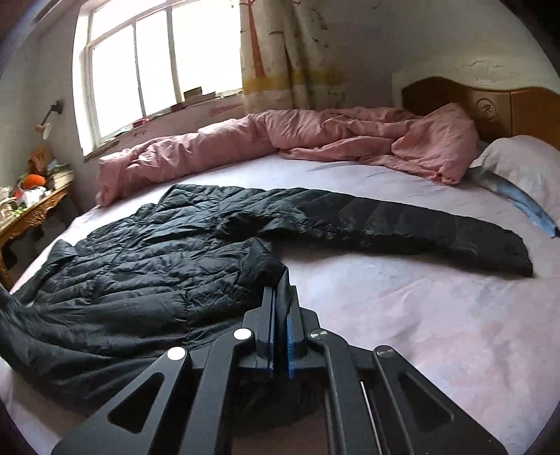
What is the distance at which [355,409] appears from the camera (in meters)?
0.039

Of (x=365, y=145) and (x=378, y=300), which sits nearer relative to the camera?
(x=378, y=300)

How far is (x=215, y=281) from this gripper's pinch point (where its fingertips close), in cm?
12.5

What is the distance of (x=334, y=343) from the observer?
0.067 meters

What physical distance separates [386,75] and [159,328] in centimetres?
163.4

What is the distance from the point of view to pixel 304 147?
769mm

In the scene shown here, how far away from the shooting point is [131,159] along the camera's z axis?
2.647 feet

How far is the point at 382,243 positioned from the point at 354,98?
1243 mm

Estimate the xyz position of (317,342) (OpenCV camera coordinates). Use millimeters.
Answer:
(13, 37, 69)

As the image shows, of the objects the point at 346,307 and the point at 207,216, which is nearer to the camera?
the point at 346,307

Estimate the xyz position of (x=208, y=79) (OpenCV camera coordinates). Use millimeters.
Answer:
(-456, -1008, 1072)

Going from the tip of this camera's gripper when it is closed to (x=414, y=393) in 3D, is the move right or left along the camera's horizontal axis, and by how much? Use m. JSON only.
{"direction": "right", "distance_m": 0.041}

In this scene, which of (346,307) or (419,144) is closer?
(346,307)

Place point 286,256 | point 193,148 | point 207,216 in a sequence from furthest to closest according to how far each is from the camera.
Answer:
point 193,148 → point 207,216 → point 286,256

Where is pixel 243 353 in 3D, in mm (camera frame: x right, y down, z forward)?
(-13, 41, 68)

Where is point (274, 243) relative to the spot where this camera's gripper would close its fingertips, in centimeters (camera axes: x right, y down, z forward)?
(-0.9, -2.5, 18.3)

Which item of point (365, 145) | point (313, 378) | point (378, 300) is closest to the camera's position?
point (313, 378)

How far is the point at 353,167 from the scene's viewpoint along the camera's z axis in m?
0.586

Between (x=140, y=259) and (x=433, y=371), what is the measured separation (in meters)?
0.408

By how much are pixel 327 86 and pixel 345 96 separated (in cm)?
19.3

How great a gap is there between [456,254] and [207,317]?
11.83 inches

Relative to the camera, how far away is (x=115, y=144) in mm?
1012

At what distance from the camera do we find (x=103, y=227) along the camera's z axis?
0.477 meters

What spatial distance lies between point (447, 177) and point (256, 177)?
54.4 cm

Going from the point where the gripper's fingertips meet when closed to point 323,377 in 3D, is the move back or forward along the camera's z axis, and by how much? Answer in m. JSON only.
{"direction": "back", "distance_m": 0.069}

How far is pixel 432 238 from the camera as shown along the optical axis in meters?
0.226

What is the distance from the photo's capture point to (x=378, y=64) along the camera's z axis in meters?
0.957
